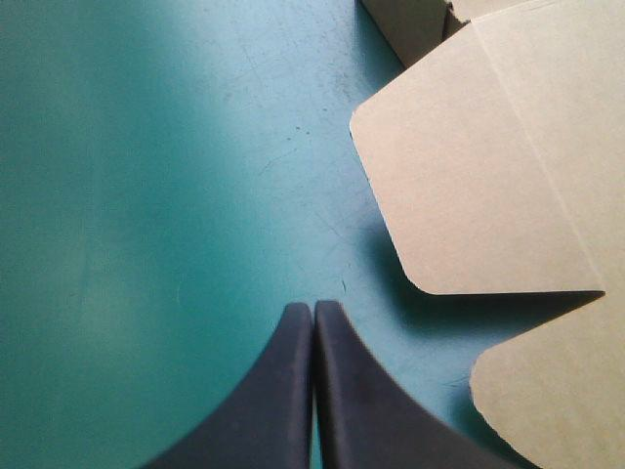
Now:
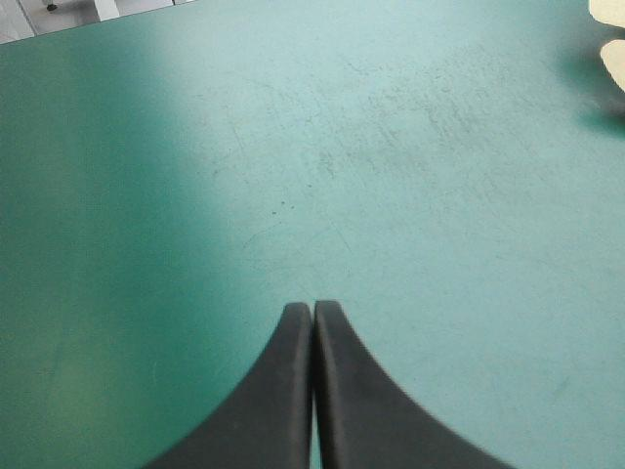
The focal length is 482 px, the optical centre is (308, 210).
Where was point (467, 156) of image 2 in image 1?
hidden
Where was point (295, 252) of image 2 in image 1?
[311, 180]
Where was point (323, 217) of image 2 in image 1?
[339, 143]
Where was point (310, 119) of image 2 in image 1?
[324, 35]
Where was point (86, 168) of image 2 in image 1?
[95, 92]
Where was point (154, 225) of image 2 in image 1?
[168, 152]
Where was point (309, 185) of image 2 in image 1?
[324, 109]
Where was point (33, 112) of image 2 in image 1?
[35, 32]
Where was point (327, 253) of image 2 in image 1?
[344, 181]
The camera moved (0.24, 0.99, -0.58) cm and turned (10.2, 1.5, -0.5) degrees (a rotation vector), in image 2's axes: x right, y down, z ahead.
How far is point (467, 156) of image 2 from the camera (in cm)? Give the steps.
Match in image 1: hidden, so can't triangulate
Depth ≈ 42.9 cm
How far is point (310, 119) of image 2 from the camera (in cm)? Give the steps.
Match in image 1: (324, 35)
Lens distortion: small
Corrected for the turn = (324, 35) rotated by (-10.2, -1.5, 0.5) degrees = (312, 127)
Parallax in y = 127 - 119 = 8 px, too small to triangulate
Depth ≈ 48.4 cm
